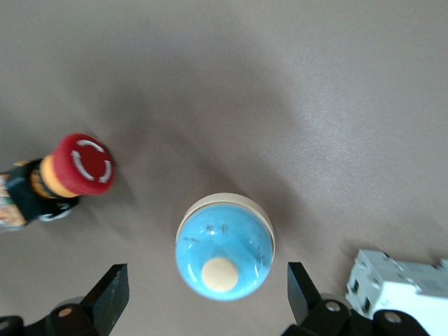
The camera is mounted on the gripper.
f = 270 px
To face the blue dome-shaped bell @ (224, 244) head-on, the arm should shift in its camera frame up.
